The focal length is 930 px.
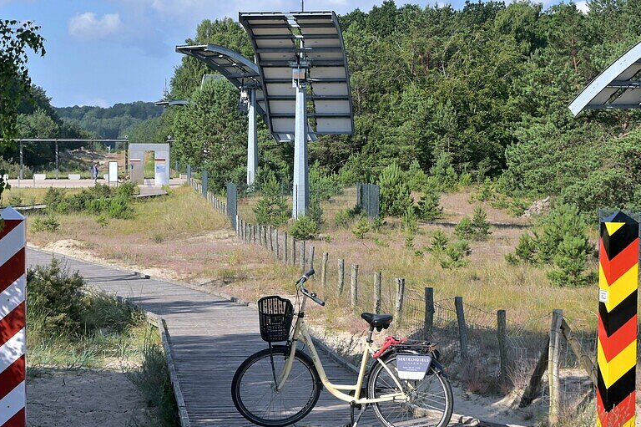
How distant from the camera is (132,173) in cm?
7085

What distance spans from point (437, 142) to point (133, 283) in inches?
1810

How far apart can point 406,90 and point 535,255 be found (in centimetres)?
4493

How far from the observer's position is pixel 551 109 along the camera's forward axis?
130 feet

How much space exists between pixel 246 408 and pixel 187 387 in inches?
78.3

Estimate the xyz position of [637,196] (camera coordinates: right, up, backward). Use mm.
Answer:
(10223, 537, -30317)

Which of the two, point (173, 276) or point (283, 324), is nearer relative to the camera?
point (283, 324)

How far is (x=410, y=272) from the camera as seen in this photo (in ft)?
74.6

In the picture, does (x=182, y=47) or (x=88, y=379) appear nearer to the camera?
(x=88, y=379)

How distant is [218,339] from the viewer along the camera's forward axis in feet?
43.6

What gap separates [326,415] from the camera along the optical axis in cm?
879

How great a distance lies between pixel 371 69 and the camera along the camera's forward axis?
7513 centimetres

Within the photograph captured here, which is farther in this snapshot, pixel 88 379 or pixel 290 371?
pixel 88 379

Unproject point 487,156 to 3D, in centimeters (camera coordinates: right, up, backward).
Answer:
(1191, 406, -6705)

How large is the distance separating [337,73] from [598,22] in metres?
24.9

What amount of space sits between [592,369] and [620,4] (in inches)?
2300

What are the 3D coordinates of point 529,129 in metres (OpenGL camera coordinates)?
(8.44, 3.40, -37.87)

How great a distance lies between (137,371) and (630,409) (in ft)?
21.3

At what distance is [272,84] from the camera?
3588 centimetres

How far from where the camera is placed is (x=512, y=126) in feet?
208

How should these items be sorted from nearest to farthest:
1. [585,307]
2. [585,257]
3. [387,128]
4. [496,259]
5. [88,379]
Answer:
[88,379] < [585,307] < [585,257] < [496,259] < [387,128]

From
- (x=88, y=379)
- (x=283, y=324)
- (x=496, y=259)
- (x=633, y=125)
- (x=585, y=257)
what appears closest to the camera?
(x=283, y=324)

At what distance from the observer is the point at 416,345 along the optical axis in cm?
756
